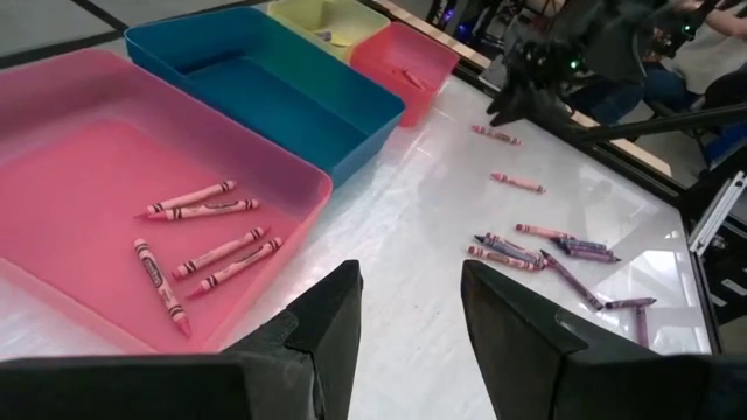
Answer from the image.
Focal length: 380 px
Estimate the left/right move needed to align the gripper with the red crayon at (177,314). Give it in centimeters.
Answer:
15.2 left
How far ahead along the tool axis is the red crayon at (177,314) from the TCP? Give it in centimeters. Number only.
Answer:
13.0
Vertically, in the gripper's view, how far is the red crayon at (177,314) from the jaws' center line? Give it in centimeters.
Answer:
10.3 down
